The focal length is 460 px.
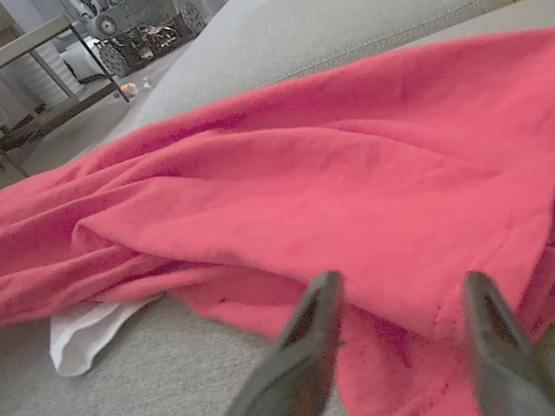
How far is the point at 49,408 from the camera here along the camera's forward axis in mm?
212

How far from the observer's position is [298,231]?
177 millimetres

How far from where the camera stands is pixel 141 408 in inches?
7.21

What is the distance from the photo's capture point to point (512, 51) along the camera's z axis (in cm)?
20.0

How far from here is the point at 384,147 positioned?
0.655 ft

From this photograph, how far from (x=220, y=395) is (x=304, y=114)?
0.151 meters

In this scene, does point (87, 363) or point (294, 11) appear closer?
point (87, 363)

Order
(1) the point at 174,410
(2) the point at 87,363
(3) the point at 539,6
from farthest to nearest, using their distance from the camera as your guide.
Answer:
(3) the point at 539,6, (2) the point at 87,363, (1) the point at 174,410

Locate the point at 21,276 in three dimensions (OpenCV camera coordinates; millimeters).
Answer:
(-110, 31, 233)

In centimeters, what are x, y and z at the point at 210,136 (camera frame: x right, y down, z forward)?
(-3.3, -3.6, 25.8)

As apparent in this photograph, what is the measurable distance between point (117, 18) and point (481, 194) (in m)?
3.534

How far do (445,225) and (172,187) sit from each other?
0.146 m

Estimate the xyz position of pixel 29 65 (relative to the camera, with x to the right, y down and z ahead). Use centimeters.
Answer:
(-147.2, -85.7, 331.6)

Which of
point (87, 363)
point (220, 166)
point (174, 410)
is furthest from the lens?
point (220, 166)

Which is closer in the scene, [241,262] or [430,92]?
[241,262]

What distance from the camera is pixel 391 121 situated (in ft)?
0.723

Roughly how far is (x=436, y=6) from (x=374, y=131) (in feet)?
1.361

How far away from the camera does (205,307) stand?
0.196 m

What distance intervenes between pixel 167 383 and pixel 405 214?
0.111 m

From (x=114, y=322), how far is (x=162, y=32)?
335.9 centimetres

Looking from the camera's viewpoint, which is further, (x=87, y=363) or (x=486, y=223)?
(x=87, y=363)

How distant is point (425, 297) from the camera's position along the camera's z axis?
12.1 centimetres

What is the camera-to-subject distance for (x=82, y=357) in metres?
0.224
